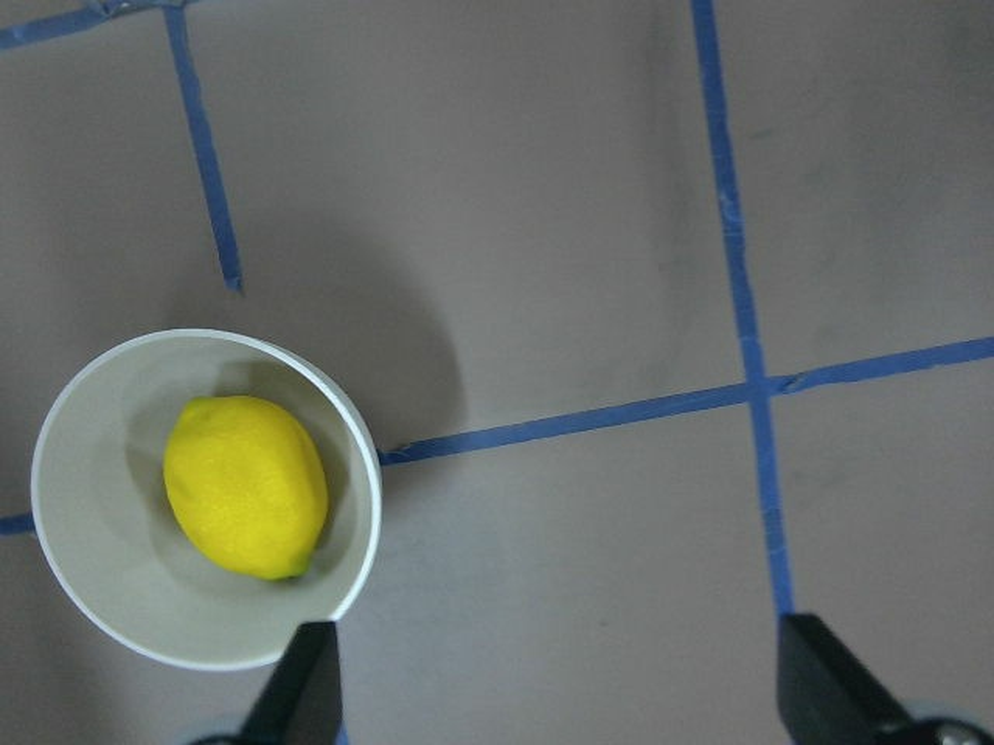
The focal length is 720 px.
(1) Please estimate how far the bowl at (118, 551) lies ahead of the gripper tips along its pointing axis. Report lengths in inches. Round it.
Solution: ~7 inches.
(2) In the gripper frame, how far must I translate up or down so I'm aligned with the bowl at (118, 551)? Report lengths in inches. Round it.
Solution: 2 inches down.
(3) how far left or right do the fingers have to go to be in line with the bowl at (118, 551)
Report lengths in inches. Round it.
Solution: 8 inches left.
